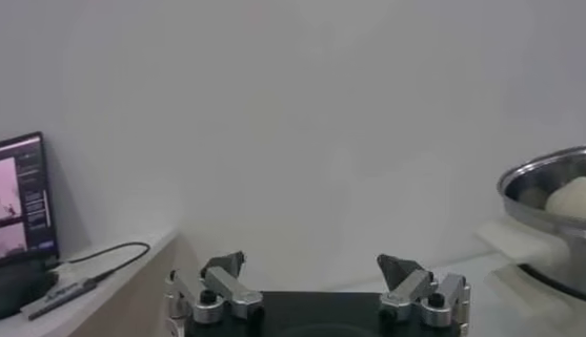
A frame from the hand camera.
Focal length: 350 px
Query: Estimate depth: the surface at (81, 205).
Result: 70.2cm
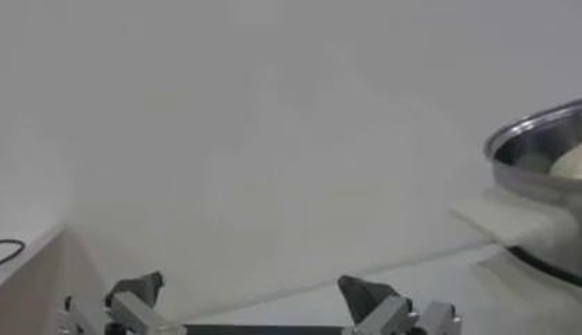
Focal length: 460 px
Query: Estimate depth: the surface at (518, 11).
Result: 64.7cm
